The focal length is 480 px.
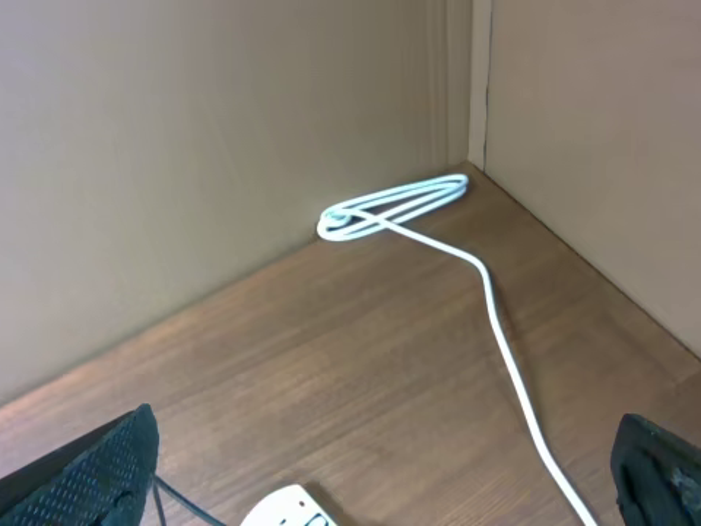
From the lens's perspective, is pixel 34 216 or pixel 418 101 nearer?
pixel 34 216

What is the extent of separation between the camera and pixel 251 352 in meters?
0.548

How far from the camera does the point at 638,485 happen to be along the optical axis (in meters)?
0.082

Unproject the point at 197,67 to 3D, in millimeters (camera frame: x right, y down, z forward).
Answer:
(-133, -171, 424)

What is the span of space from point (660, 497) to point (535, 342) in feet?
1.448

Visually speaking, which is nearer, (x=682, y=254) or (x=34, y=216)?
(x=682, y=254)

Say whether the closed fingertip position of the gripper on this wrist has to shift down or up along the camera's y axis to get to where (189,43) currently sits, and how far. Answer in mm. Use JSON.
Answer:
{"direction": "up", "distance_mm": 220}

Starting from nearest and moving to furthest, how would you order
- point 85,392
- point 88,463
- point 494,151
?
point 88,463 < point 85,392 < point 494,151

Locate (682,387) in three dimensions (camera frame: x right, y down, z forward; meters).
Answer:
(0.322, 0.121, 0.433)

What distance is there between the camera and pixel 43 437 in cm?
53.4

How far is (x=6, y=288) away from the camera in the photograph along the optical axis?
483 mm

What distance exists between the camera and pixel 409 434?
0.458 m

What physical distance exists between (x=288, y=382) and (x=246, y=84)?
0.306 meters

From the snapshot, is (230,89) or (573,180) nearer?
(230,89)

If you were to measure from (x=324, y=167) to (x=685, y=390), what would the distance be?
1.465 feet

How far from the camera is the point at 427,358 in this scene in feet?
1.648

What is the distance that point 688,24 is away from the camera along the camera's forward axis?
0.325 meters

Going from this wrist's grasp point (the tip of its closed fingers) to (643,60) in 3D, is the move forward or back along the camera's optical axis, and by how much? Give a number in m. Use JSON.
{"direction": "forward", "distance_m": 0.275}

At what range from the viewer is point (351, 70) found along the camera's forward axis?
49.6 cm

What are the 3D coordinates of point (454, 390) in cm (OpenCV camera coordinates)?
(10.7, 13.0, 47.5)

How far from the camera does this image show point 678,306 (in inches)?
17.63

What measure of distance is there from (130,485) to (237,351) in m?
0.476

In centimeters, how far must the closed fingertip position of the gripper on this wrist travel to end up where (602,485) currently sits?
40.5

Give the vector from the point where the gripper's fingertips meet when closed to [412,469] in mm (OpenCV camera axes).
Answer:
(51, 158, 343)

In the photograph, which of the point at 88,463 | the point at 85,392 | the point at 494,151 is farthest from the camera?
the point at 494,151

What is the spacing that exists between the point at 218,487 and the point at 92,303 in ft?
0.802

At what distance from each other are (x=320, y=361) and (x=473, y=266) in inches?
8.33
